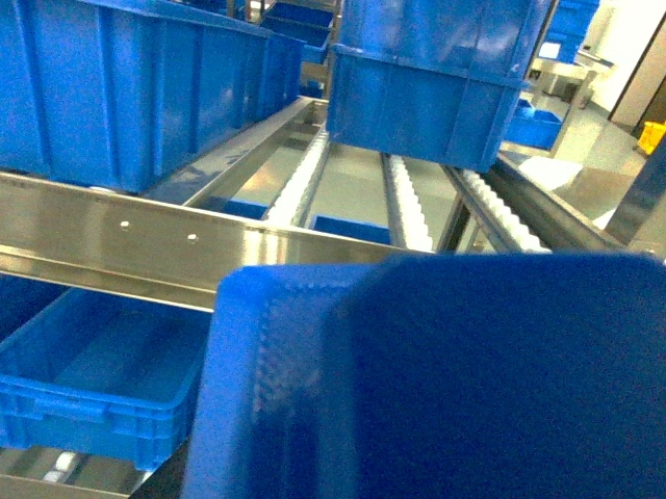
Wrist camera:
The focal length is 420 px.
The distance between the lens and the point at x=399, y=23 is 27.4in.
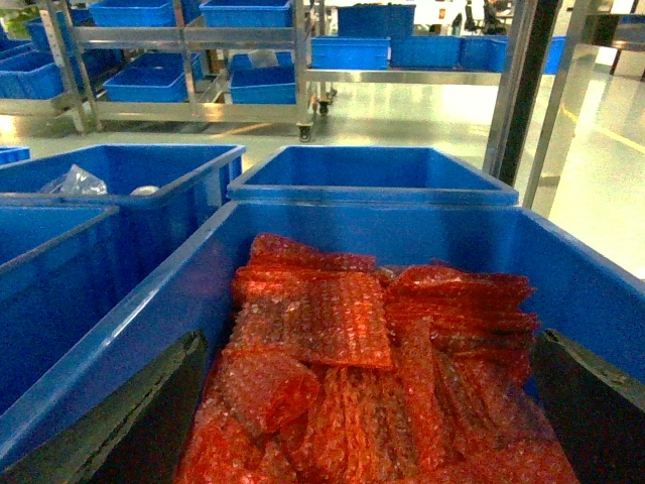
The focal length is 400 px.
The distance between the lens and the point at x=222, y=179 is 30.1in.
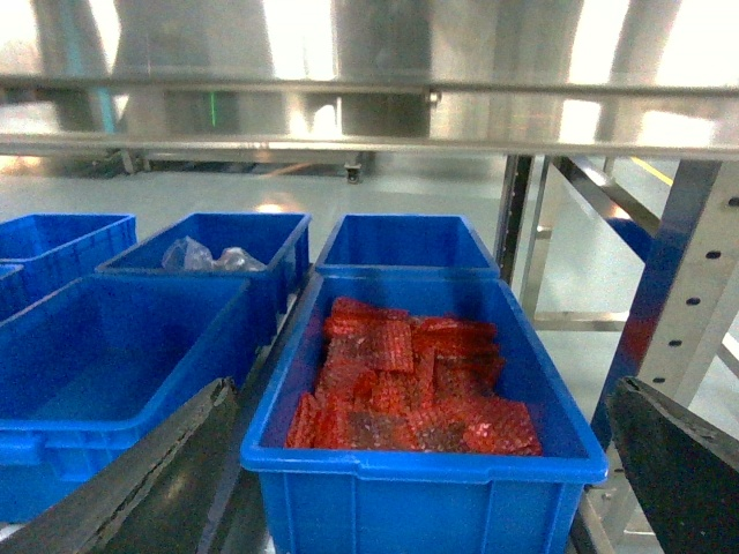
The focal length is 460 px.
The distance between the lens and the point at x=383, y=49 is 8.3in.
